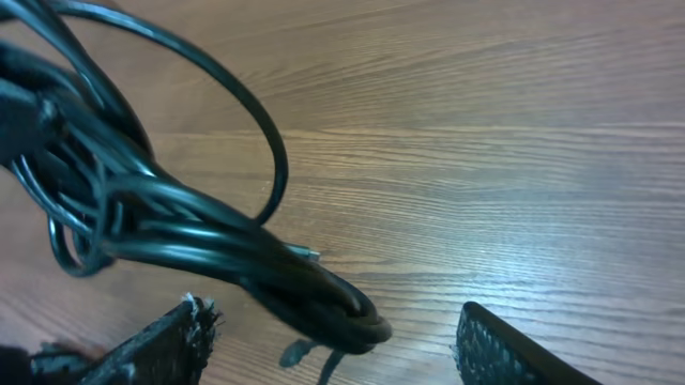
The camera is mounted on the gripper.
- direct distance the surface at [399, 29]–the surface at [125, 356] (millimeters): 525
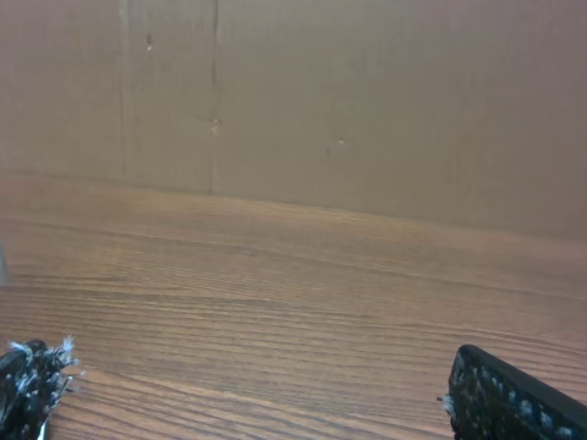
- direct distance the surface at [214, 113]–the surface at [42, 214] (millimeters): 285
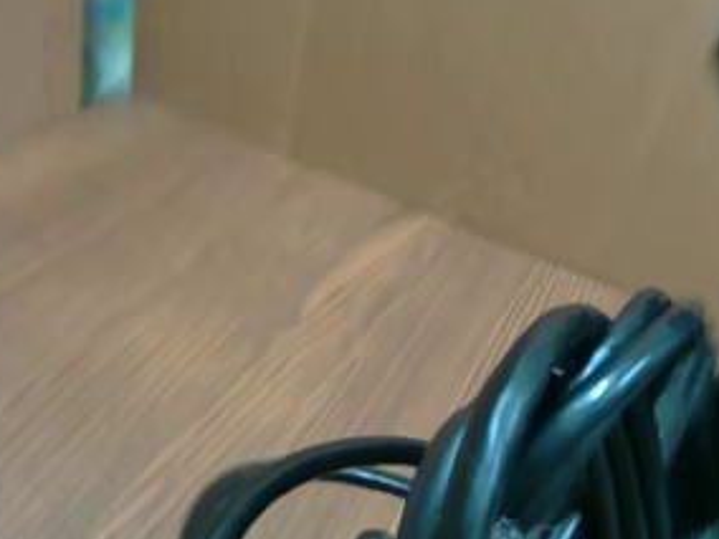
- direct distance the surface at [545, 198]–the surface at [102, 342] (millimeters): 461
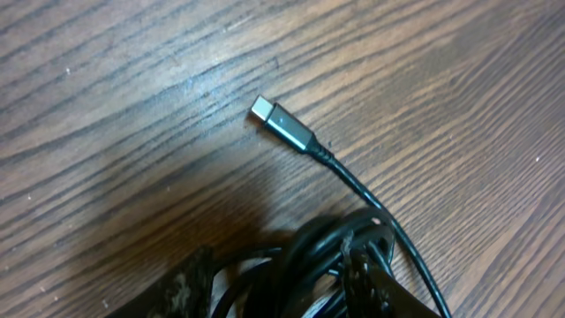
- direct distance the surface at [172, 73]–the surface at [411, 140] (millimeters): 116
